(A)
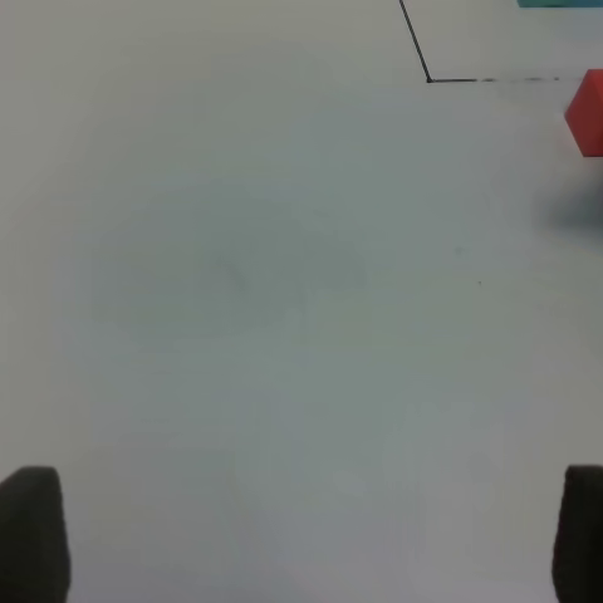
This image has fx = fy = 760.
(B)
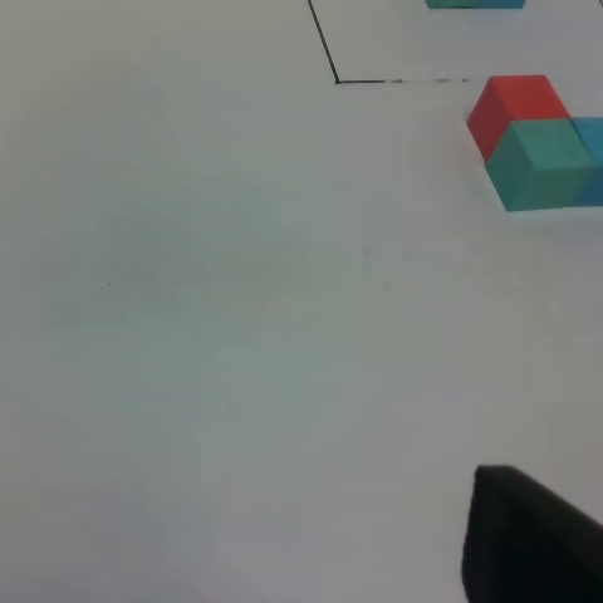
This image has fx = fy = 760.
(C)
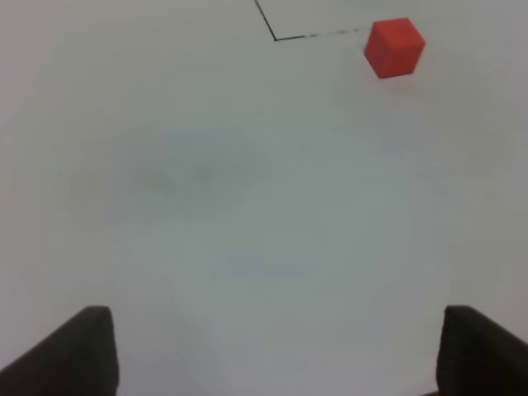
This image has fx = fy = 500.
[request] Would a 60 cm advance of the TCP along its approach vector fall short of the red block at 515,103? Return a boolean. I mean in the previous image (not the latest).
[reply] False
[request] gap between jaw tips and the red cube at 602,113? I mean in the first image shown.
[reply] 43.0 cm.
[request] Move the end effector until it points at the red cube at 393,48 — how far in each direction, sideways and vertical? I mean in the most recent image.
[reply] Right by 11.9 cm, then up by 2.1 cm.
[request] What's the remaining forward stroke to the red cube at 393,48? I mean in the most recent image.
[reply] 40.1 cm.
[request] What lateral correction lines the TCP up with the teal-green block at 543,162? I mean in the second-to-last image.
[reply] Right by 19.8 cm.
